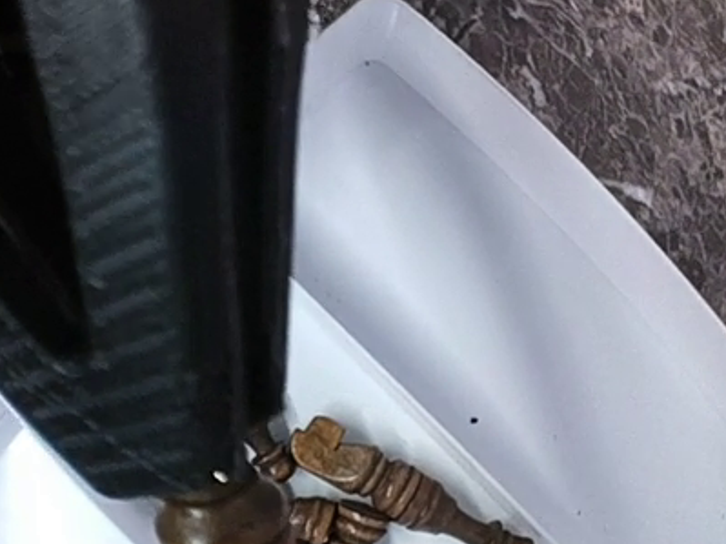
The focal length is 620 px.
The picture puts the surface at [430, 348] at a depth of 19.1 cm.
The camera is separated from the surface at [357, 108] by 20.2 cm.
Seen from the camera, the surface at [725, 424] lies at a depth of 19.7 cm.
